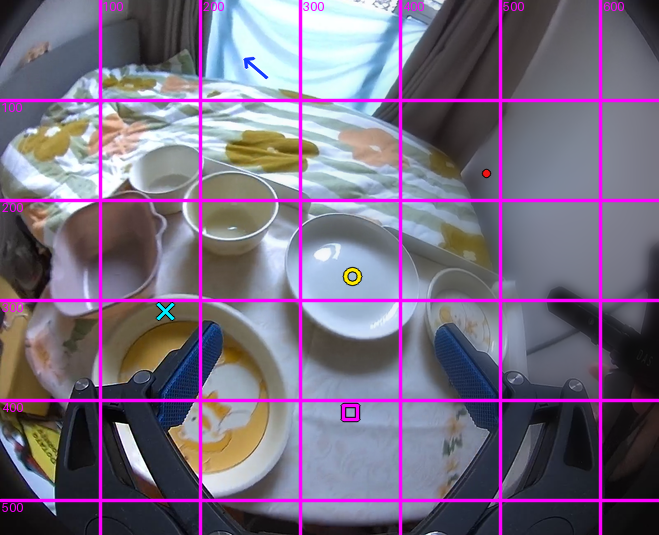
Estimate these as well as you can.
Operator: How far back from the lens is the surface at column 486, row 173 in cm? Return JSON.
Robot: {"estimate_cm": 105.6}
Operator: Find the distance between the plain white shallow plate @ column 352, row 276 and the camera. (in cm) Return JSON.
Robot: {"estimate_cm": 34.5}
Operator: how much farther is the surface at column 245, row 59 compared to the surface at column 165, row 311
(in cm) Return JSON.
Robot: {"estimate_cm": 89.4}
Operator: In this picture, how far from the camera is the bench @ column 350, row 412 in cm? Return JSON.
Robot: {"estimate_cm": 23.9}
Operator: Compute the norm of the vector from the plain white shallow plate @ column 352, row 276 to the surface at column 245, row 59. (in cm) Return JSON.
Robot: {"estimate_cm": 150.2}
